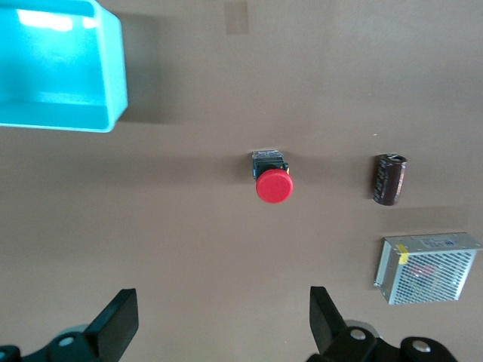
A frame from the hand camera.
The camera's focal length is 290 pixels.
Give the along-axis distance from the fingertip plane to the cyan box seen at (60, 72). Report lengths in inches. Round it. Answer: 6 inches
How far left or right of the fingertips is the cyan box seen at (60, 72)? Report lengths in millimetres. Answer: 186 millimetres left
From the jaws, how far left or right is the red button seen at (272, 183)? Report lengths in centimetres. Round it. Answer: 4 centimetres right
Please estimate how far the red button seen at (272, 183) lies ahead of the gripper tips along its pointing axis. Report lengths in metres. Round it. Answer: 0.14 metres
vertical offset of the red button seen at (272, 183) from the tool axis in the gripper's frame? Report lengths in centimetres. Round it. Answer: 5 centimetres up
